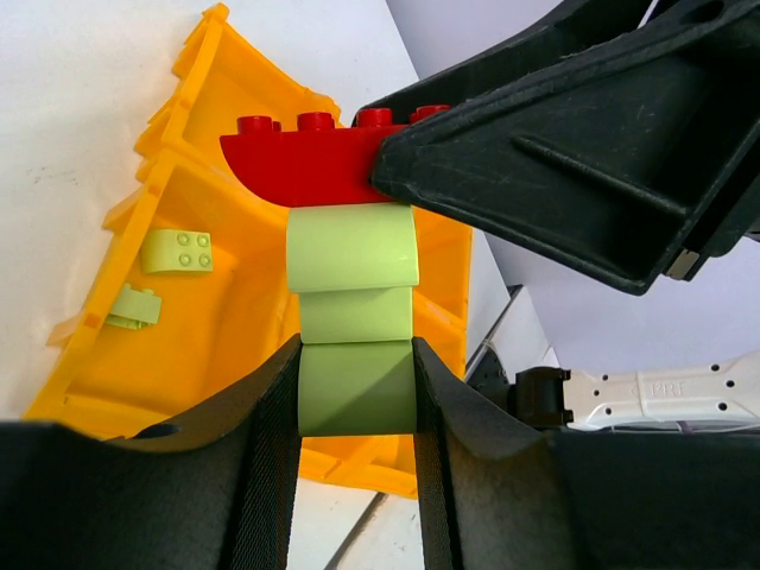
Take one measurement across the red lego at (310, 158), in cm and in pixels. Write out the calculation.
True span ≈ 3.6 cm
Edges: (228, 164), (375, 155)
Span in the image = √((375 - 228)² + (164 - 155)²) = 147 px
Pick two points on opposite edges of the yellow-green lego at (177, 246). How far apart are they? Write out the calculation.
True span ≈ 3.0 cm
Edges: (177, 230), (177, 270)
Span in the image = 270 - 230 = 40 px
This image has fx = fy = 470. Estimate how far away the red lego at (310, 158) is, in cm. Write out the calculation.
Distance = focal length × true span / span in the image = 470 × 3.6 / 147 = 11.5 cm
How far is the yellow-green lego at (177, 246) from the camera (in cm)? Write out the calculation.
Distance = focal length × true span / span in the image = 470 × 3.0 / 40 = 35.2 cm
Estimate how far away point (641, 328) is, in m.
0.764
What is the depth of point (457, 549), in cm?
6.9
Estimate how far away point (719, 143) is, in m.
0.109
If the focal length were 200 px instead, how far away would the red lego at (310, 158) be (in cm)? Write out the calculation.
Distance = focal length × true span / span in the image = 200 × 3.6 / 147 = 4.9 cm
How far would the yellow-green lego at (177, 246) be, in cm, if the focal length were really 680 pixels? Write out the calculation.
Distance = focal length × true span / span in the image = 680 × 3.0 / 40 = 51.0 cm
